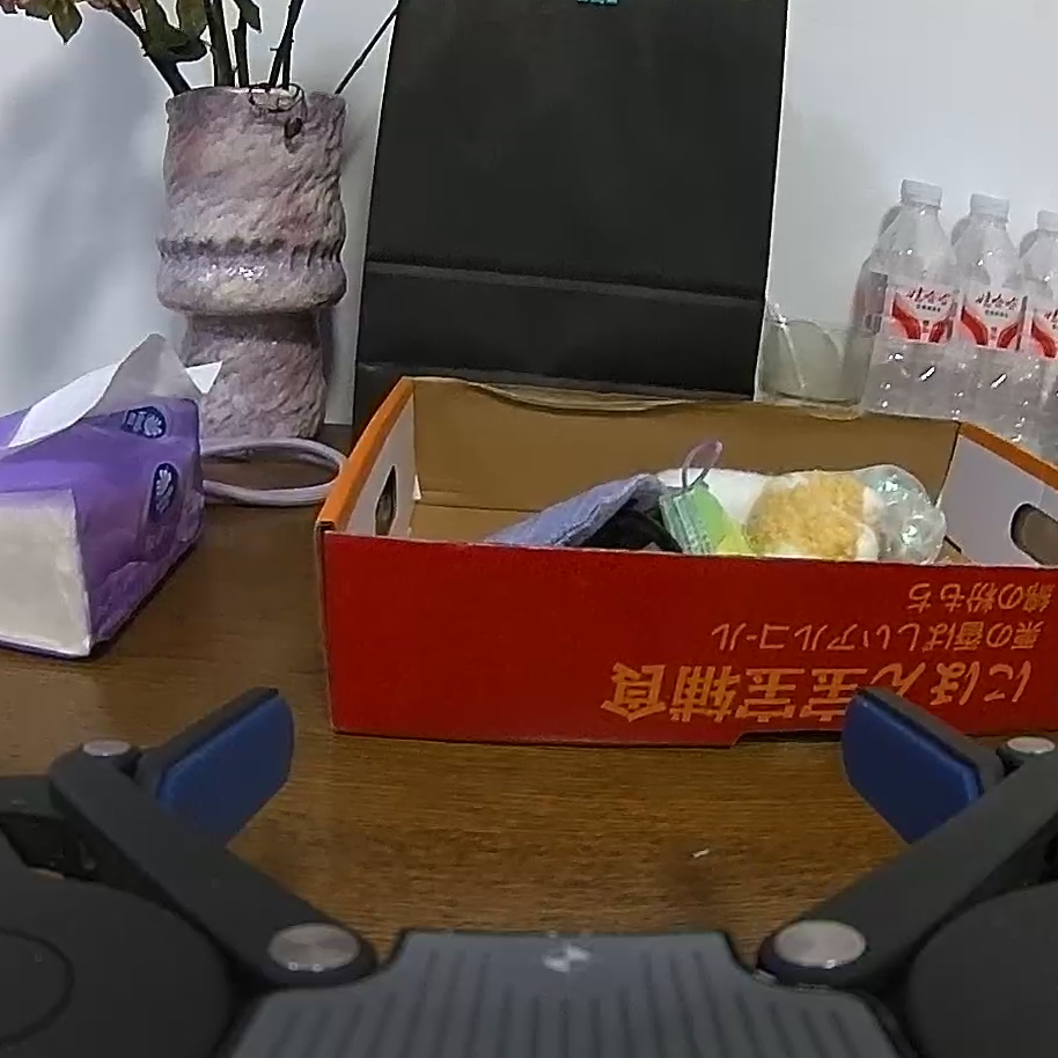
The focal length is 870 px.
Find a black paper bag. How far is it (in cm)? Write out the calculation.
Position in the image: (572, 198)
Edges: (372, 194), (770, 228)
Size in pixels = √((770 - 372)² + (228 - 194)²) = 399 px
Actual size ≈ 24.7 cm
Distance = focal length × actual size / size in pixels = 870 × 24.7 / 399 = 53.9 cm
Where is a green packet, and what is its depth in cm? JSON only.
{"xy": [693, 516], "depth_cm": 29.0}
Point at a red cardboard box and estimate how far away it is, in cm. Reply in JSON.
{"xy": [1053, 616], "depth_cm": 26.5}
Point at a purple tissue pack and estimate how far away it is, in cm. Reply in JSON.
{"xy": [44, 522], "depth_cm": 26.1}
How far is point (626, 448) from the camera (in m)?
0.470
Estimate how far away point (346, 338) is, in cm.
62.3
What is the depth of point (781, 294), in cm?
64.7
